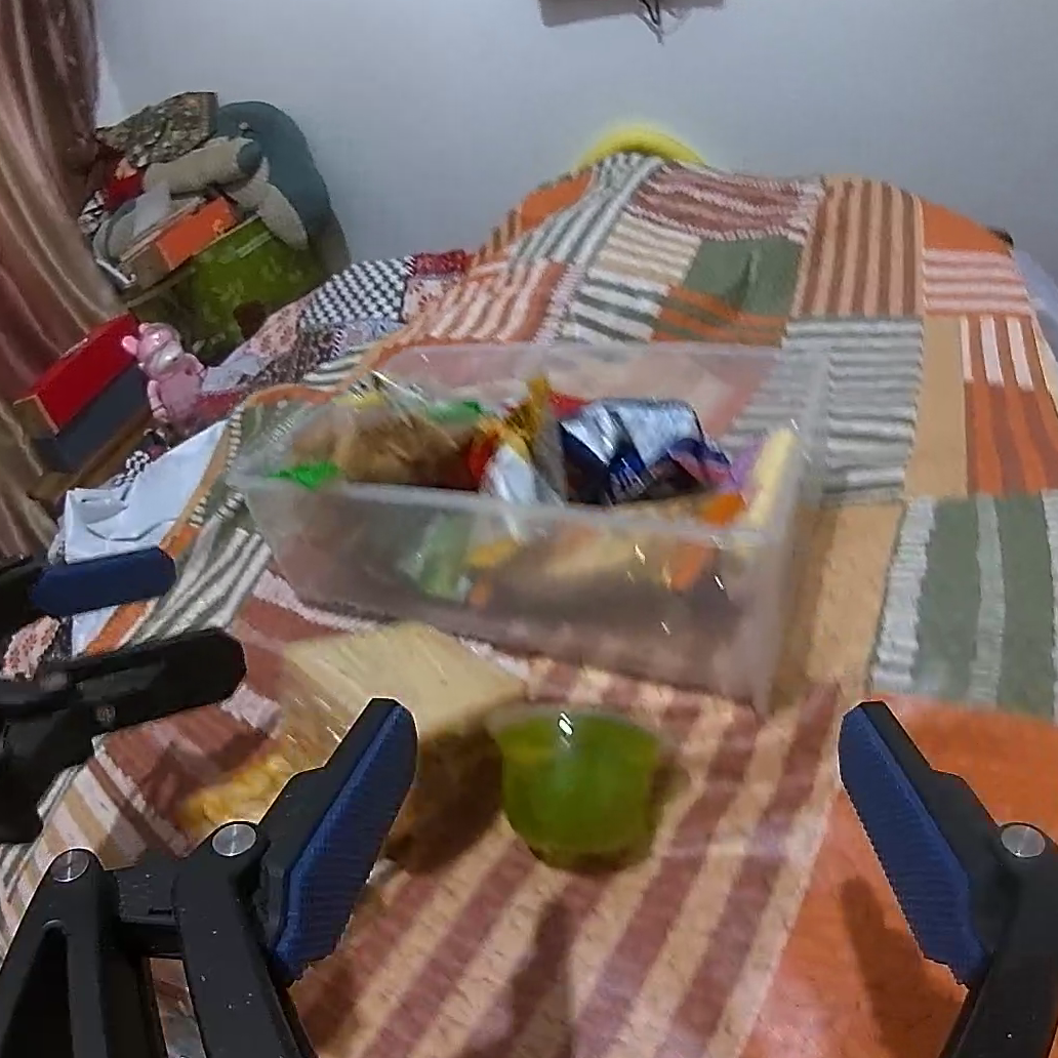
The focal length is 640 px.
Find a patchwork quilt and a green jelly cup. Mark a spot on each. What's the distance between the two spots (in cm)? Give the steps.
Patchwork quilt: at (714, 1019), depth ≈ 13.8 cm
Green jelly cup: at (577, 774), depth ≈ 17.4 cm
Difference across the image ≈ 7.4 cm
Depth difference = 17.4 - 13.8 = 3.6 cm
Straight-line distance = √(difference across the image² + depth difference²) = √(7.4² + 3.6²) = 8.2 cm
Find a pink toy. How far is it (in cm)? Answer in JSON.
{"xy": [172, 371], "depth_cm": 89.8}
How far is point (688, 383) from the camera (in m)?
0.32
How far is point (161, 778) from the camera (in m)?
0.22
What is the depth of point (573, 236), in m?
0.58
